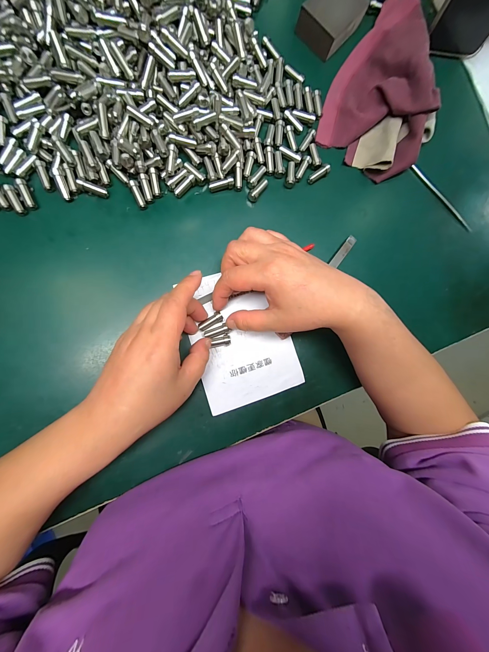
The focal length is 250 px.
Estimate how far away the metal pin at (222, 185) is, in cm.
26.3
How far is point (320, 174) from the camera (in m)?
0.27
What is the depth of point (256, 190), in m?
0.26
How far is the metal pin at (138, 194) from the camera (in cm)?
25.2
